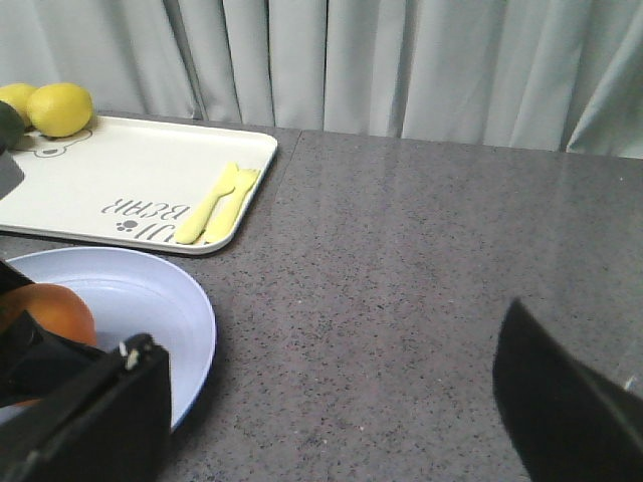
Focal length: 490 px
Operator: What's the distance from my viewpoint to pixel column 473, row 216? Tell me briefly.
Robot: In this image, the depth of pixel column 473, row 216 is roughly 53.5 cm.
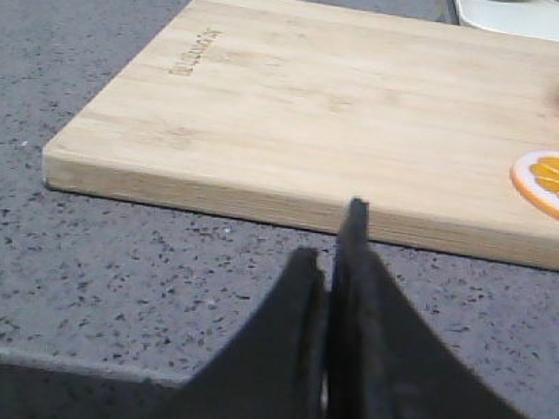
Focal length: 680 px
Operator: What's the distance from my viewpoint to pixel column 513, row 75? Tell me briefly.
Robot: In this image, the depth of pixel column 513, row 75 is roughly 37.3 cm.
